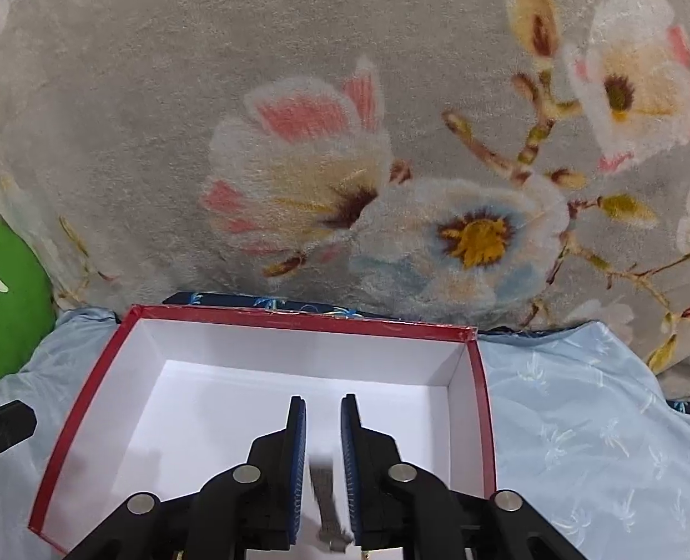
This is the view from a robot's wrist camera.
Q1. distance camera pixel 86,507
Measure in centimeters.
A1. Pixel 86,507 sits about 19.0 cm away.

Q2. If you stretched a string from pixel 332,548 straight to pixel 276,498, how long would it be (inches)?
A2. I'd say 8.4 in.

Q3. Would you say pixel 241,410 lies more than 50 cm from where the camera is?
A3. Nope.

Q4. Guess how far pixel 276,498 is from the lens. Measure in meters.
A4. I'd estimate 0.068 m.

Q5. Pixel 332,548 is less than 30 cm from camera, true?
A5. Yep.

